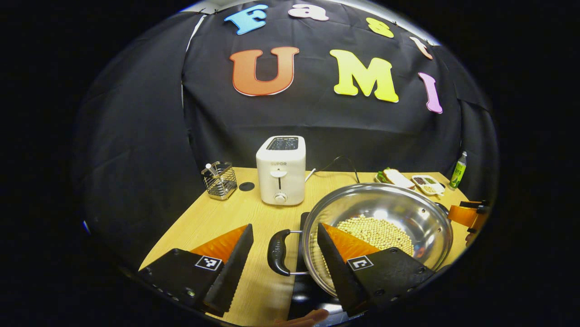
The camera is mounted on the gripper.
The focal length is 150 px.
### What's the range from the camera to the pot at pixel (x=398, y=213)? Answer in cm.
22.7 centimetres

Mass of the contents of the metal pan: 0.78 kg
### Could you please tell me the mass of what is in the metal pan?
It is 0.78 kg.

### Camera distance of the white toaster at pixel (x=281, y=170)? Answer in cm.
31.6 centimetres

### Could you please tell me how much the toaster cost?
I'm sorry, but the photo doesn't show what the toaster cost.

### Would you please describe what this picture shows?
A gripper with two dark and orange jaws reaches over a wooden table holding a white toaster, a metal pan of small pale yellow pieces and a few other items, with colourful letters on a black curtain behind.

